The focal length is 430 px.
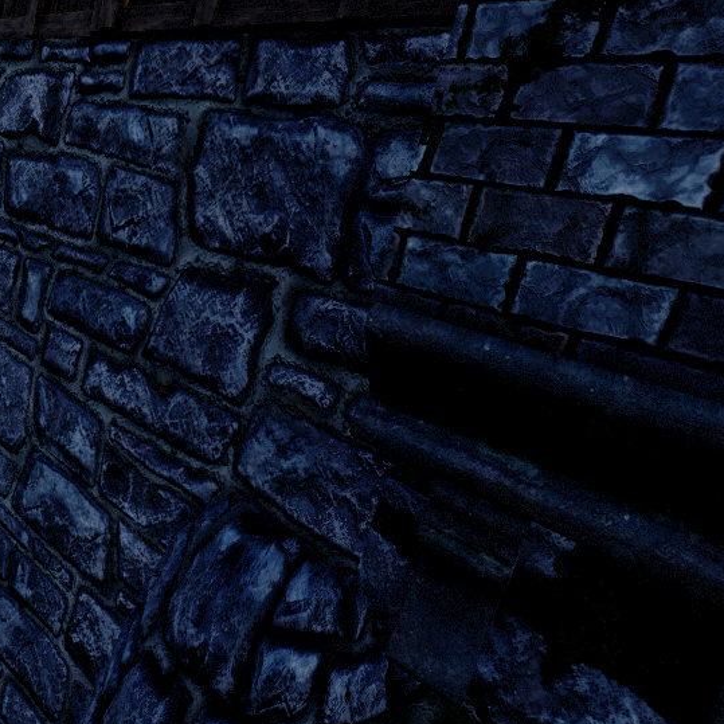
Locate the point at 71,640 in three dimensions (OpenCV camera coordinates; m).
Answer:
(-2.12, 2.01, 3.11)

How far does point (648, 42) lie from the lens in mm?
1167

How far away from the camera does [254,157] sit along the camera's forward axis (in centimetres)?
233

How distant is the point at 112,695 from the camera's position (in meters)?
2.06

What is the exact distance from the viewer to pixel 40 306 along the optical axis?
10.7ft

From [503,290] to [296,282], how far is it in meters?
1.20

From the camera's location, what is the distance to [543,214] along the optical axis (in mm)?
1288

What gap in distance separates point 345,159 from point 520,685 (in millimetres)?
2416

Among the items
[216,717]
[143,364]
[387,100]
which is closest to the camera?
[216,717]

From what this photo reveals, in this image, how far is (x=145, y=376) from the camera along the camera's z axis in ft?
8.97

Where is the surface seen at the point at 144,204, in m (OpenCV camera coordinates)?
(-1.45, -1.05, 2.72)

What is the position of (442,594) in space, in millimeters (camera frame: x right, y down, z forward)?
(311, 913, 1770)

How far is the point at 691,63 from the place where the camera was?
3.71 feet

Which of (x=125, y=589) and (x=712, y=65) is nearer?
(x=712, y=65)

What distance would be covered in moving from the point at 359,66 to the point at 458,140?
1039 mm

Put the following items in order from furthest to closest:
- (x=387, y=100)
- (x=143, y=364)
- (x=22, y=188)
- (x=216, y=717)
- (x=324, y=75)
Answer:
(x=22, y=188) > (x=143, y=364) > (x=324, y=75) > (x=387, y=100) > (x=216, y=717)

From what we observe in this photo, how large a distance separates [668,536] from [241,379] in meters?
1.94

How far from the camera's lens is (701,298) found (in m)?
1.14

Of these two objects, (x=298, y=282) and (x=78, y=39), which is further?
(x=78, y=39)

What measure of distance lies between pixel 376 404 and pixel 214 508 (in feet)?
4.43

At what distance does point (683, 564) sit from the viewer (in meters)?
1.21

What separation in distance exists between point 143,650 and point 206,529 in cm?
56

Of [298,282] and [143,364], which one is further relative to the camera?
[143,364]
